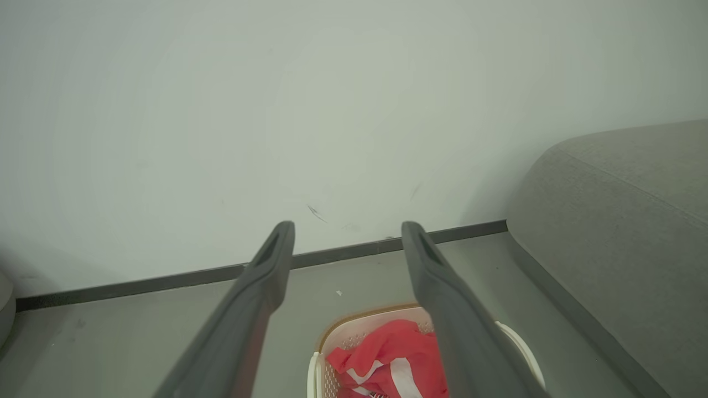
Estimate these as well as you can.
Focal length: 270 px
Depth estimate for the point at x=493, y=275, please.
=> It's about 70.9 cm away.
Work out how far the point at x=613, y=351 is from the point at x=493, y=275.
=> Somewhere around 28.8 cm.
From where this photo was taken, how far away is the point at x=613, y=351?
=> It's about 44.4 cm away.
